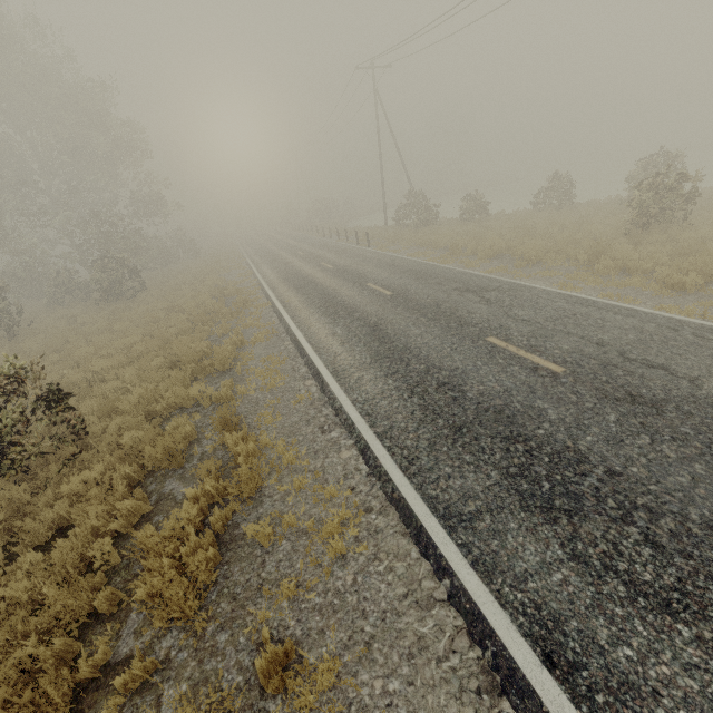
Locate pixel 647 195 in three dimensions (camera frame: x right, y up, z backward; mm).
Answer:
(11141, 6156, -13633)

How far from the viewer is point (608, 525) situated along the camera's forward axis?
12.3 ft

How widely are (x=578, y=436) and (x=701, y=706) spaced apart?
112 inches

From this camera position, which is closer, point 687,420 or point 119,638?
point 119,638

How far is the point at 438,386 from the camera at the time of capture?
22.2 feet

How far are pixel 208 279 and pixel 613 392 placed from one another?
21.3 m

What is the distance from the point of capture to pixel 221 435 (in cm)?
705

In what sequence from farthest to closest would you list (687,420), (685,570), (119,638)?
(687,420) → (119,638) → (685,570)

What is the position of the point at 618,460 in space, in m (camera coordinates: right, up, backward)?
(3.25, -1.29, -4.42)

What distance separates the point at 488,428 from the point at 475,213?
23624 mm

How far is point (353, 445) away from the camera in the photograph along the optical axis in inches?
235

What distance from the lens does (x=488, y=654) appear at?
310cm

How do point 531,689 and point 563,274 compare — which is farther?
point 563,274

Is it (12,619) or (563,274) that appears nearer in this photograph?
(12,619)

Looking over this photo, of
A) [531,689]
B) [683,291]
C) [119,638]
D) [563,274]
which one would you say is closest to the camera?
[531,689]

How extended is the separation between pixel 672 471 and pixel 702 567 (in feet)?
3.95

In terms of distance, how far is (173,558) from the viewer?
4434mm

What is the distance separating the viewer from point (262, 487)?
553cm

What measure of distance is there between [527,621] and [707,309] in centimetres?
878

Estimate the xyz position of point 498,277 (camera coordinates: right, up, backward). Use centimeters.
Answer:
(498, 275, -1250)

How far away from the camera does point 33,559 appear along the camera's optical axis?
4.91 metres

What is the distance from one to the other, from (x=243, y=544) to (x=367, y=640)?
6.64 ft
